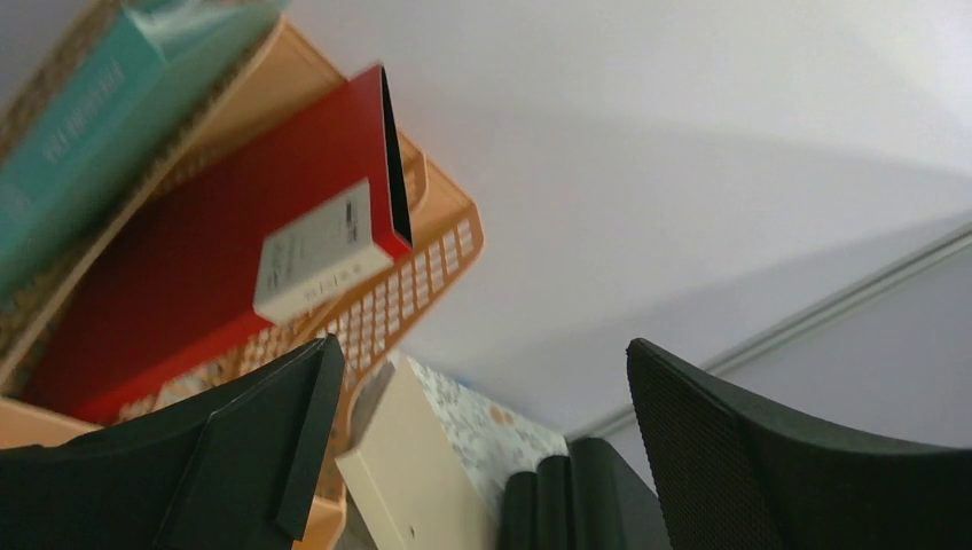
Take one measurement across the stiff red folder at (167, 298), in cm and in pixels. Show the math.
Real span ≈ 29.9 cm
Edge pixels: (30, 384), (399, 155)
Span in pixels = √((399 - 30)² + (384 - 155)²) = 434 px
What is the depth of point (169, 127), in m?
0.311
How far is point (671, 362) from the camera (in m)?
0.116
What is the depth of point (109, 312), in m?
0.346
